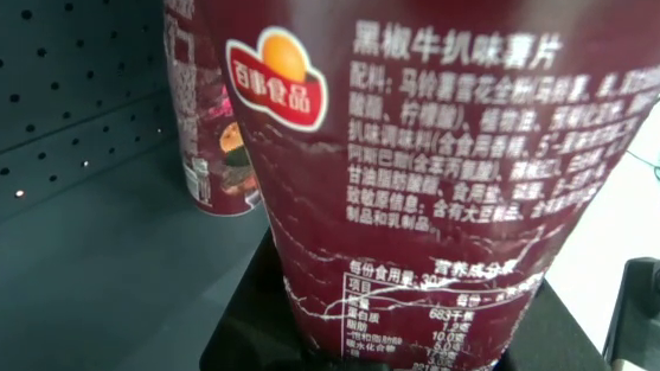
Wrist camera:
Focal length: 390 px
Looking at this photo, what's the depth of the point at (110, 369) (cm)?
It's 24.5 centimetres away.
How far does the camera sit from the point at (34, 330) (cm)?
Approximately 25.4 centimetres.
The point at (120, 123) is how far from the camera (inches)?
Close to 13.5 inches.
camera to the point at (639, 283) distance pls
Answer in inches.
19.2 inches from the camera.
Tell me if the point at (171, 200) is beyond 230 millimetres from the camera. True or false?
true
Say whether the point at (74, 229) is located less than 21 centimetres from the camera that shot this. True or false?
false
